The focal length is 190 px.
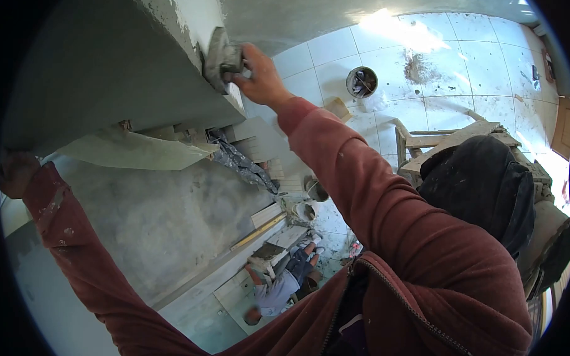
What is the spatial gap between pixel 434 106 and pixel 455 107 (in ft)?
0.713

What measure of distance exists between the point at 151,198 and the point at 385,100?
8.092 ft

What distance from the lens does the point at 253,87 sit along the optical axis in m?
0.266

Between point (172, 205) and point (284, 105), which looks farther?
point (172, 205)

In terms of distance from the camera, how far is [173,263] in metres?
1.686

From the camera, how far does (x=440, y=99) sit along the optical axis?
1110mm

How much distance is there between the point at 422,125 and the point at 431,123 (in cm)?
9.3

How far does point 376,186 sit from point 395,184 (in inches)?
0.97

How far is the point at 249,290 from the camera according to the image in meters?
2.425

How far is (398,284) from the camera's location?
0.104 m

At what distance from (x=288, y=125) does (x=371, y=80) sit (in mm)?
1558

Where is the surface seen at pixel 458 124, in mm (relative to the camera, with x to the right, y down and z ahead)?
(1479, -471, 1078)

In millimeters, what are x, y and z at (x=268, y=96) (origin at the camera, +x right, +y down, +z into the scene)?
(-25, -125, 277)

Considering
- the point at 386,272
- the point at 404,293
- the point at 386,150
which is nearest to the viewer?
the point at 404,293

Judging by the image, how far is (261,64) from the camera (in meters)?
0.255

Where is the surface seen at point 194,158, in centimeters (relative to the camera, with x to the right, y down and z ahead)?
(-34.5, -7.6, 67.1)

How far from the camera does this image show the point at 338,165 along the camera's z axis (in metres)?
0.245

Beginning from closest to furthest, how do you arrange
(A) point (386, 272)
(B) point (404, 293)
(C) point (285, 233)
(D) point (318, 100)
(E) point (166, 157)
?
(B) point (404, 293)
(A) point (386, 272)
(E) point (166, 157)
(D) point (318, 100)
(C) point (285, 233)

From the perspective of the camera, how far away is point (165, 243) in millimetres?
1670

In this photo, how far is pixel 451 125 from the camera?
3.691 ft

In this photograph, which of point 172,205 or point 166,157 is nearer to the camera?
point 166,157

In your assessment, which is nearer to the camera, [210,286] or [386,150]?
[386,150]

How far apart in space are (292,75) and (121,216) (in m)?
2.418
